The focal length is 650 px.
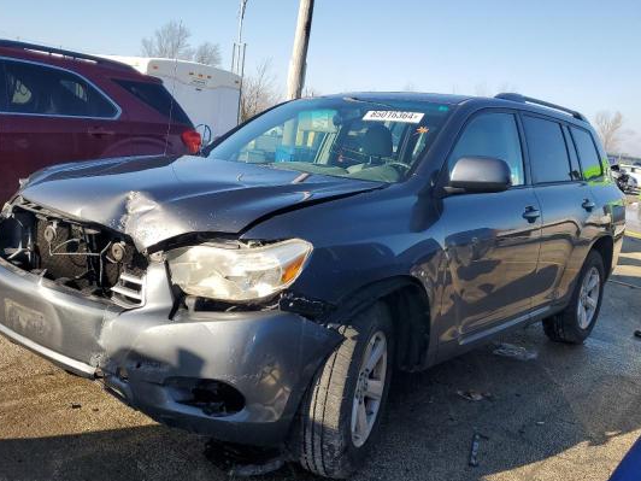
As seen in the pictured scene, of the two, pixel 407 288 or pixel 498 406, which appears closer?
pixel 407 288

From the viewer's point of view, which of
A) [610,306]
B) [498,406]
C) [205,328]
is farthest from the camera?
[610,306]

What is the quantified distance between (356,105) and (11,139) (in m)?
3.03

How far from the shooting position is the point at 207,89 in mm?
16388

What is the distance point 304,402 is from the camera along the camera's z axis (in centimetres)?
258

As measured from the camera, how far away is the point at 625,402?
14.2ft

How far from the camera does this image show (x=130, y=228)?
255cm

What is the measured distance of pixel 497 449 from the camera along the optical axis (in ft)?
11.1

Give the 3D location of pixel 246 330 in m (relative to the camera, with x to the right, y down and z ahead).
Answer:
(-0.27, 0.32, 2.34)

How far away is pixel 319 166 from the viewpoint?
3.54m

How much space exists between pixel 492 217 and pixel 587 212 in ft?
5.41

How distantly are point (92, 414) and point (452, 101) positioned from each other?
8.47 ft

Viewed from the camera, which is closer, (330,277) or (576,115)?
(330,277)

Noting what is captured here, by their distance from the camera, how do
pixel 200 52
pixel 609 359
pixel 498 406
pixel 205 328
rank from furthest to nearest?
pixel 200 52
pixel 609 359
pixel 498 406
pixel 205 328

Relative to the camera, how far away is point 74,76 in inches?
229

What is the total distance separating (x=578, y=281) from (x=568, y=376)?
77 centimetres

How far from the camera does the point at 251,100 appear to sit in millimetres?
32967

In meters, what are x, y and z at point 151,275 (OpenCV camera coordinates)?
(-0.64, 0.13, 2.47)

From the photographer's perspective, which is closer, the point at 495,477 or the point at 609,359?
the point at 495,477

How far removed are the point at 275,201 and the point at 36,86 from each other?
3.86 metres

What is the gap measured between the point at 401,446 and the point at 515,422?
0.87 meters

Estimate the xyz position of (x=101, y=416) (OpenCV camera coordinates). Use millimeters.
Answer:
(-1058, 851, 3152)

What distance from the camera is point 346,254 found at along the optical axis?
2.63 meters
